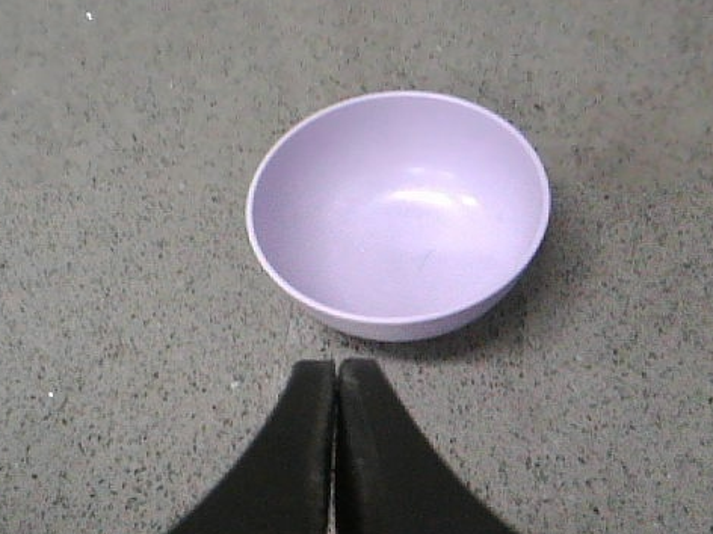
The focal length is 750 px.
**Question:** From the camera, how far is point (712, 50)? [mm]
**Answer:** 446 millimeters.

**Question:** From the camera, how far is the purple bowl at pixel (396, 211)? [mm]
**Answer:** 381 millimeters.

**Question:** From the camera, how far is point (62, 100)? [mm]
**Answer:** 486 millimeters.

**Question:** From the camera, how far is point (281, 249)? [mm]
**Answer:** 346 millimeters.

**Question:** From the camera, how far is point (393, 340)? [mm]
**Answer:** 319 millimeters.

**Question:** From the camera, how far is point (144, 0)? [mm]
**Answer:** 544 millimeters.

